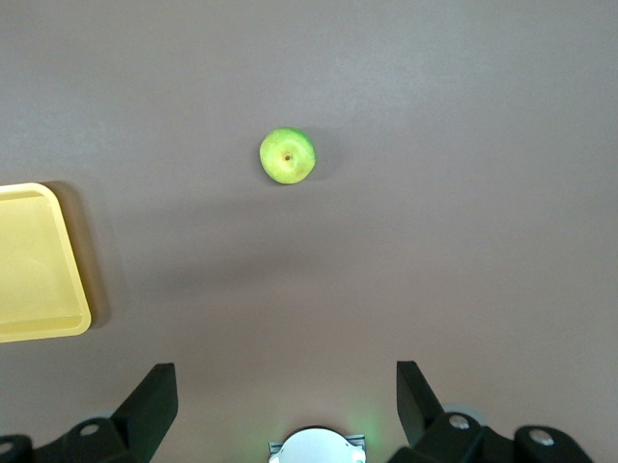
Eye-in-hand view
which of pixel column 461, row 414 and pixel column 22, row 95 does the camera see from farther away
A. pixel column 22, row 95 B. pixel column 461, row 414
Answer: A
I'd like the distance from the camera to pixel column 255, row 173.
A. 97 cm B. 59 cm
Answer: B
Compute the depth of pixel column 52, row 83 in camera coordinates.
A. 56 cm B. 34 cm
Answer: A
